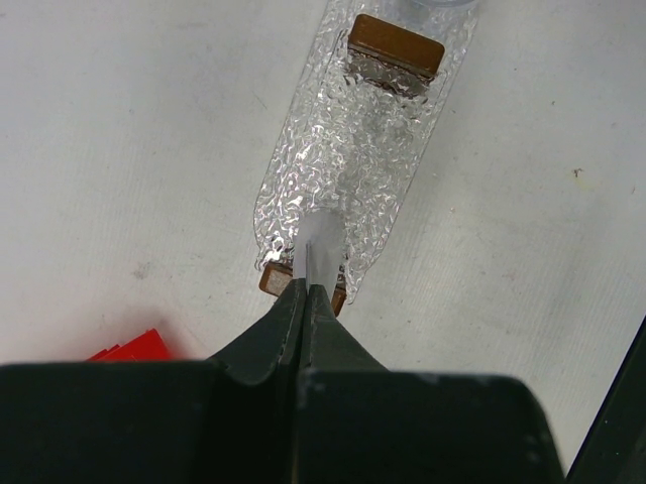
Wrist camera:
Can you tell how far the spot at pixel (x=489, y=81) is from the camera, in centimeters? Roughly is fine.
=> The depth is 32 centimeters.
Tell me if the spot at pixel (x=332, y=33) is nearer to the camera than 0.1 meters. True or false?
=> false
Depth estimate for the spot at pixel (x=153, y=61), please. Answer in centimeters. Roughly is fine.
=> It's 33 centimeters away.
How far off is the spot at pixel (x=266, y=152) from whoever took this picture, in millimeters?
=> Roughly 339 millimeters from the viewpoint.
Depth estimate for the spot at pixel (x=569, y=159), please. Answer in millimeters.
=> 327 millimeters or so.
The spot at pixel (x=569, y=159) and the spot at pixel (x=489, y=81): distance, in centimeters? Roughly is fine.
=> It's about 9 centimeters.
